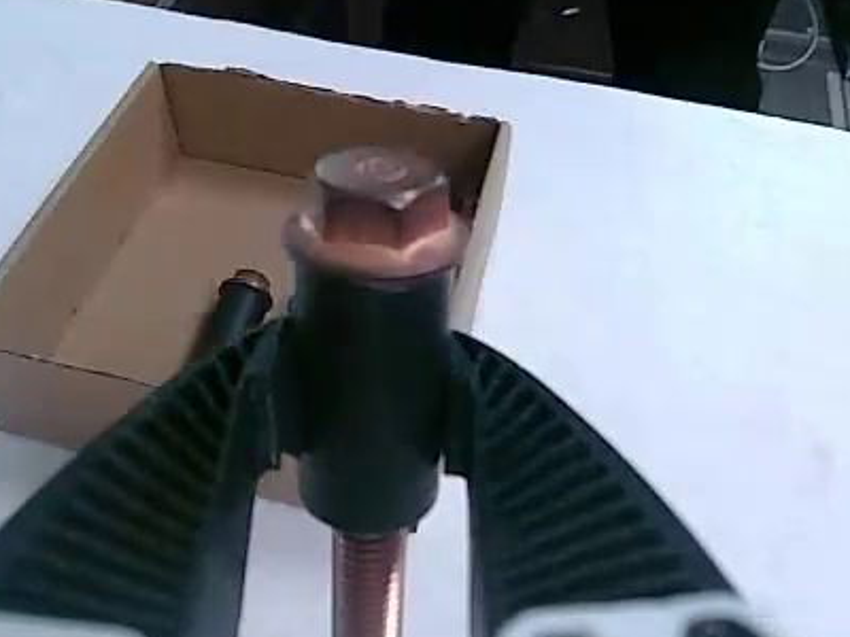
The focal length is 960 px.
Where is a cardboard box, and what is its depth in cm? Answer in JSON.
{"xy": [181, 190], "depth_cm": 41.7}
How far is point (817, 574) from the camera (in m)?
0.296
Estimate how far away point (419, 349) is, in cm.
12.5
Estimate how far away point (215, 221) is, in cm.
40.3
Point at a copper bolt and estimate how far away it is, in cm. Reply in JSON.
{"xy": [366, 561], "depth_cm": 14.1}
